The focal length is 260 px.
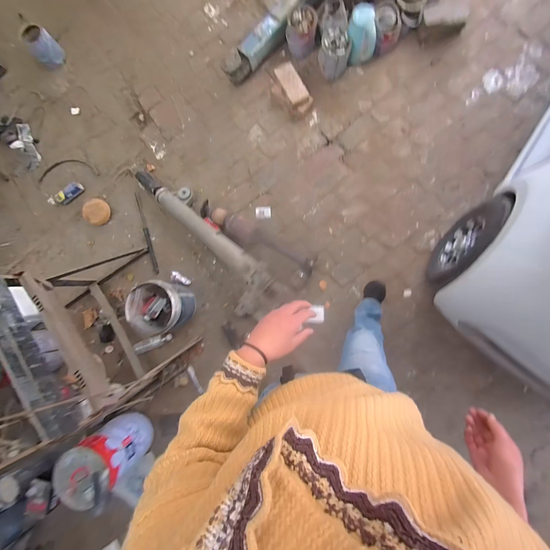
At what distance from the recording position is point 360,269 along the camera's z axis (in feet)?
4.683

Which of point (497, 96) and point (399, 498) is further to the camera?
point (497, 96)

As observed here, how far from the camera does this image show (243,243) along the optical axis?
4.719 ft

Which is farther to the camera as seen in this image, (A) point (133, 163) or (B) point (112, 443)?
(A) point (133, 163)

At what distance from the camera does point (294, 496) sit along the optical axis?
0.671ft

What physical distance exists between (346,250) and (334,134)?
66.1cm

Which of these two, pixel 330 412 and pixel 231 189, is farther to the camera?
pixel 231 189

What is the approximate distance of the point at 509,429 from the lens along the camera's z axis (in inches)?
53.09

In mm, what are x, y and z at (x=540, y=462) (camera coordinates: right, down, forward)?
(1368, 968, 1351)

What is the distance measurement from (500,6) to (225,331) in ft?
7.218

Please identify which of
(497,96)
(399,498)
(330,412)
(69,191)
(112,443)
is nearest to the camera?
(399,498)

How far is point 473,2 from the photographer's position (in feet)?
4.452

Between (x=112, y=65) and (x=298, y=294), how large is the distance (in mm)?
1801

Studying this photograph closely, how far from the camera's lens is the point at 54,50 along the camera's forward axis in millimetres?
1602

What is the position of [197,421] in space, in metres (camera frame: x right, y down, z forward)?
(-0.116, 0.219, 0.392)

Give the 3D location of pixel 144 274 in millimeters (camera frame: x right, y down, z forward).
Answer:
(-745, -1, 1493)

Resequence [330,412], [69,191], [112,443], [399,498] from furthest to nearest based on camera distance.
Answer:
[69,191] → [112,443] → [330,412] → [399,498]

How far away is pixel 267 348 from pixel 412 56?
5.856 ft

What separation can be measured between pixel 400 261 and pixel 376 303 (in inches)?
12.76

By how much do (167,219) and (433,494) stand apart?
1.556 meters

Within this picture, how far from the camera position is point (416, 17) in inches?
52.39

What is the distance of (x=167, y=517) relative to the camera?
0.231 meters

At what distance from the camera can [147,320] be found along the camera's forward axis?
1.320 meters
